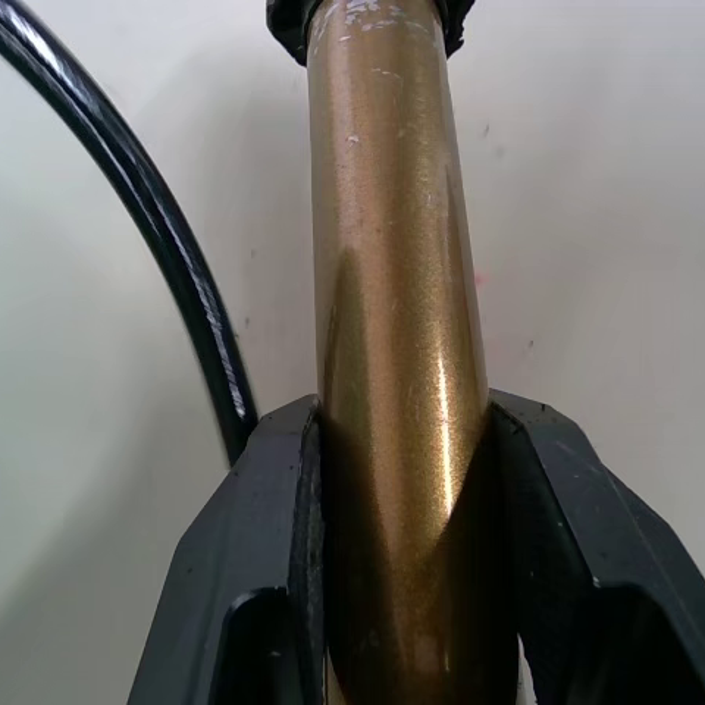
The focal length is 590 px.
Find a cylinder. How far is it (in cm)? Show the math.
Position in the image: (398, 345)
Opposite edges: (317, 355), (480, 349)
Size in the image = sqrt((480 - 317)^2 + (355 - 349)^2) = 163 px
Actual size: about 2.4 cm
Depth = focal length * actual size / size in the image = 590 * 2.4 / 163 = 8.7 cm
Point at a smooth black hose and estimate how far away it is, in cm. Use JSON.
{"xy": [3, 22], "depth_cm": 8.3}
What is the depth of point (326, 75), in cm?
10.1
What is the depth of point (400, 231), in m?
0.088
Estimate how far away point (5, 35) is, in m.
0.085
